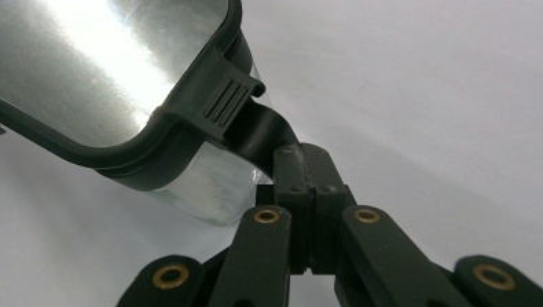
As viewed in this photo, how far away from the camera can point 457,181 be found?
14.2cm

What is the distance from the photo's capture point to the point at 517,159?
0.455 ft

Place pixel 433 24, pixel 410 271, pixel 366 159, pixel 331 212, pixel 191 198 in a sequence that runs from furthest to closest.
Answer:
pixel 433 24 → pixel 366 159 → pixel 191 198 → pixel 331 212 → pixel 410 271

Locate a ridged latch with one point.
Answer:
(224, 103)

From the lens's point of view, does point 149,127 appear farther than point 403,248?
Yes

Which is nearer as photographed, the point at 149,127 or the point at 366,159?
the point at 149,127

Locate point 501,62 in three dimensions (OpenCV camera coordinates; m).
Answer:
(0.127, -0.050, 0.162)

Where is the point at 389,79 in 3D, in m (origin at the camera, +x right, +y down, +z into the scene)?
(0.071, -0.045, 0.178)

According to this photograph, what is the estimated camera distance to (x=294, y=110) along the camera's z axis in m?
0.187

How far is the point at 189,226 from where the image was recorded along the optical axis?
172 mm

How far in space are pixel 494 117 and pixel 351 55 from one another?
0.289 ft

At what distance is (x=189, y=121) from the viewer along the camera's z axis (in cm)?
8.9

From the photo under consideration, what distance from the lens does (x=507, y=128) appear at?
146 mm

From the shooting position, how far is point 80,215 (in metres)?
0.199

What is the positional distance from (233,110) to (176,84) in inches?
0.73

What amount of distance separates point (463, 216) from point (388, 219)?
0.294 ft

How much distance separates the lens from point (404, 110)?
0.166 metres

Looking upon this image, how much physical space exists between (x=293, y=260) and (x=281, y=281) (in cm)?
2.8
